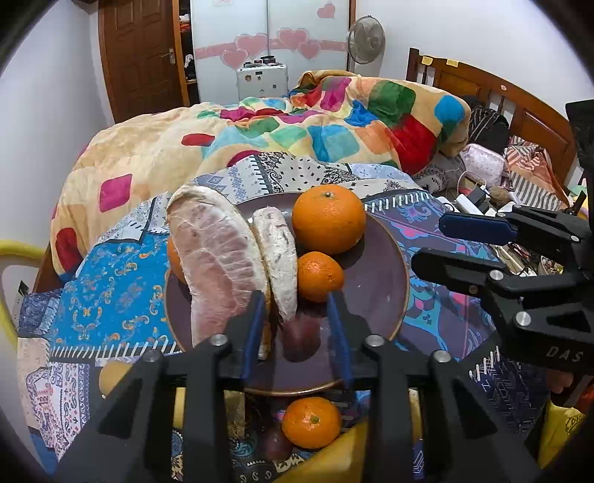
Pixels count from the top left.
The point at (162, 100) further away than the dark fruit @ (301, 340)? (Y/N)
Y

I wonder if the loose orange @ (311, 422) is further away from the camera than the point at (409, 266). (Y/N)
N

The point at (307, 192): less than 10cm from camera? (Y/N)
N

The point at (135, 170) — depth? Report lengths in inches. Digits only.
15.5

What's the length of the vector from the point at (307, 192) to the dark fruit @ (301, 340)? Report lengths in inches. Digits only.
4.7

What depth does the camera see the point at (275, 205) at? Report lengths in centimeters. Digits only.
23.9

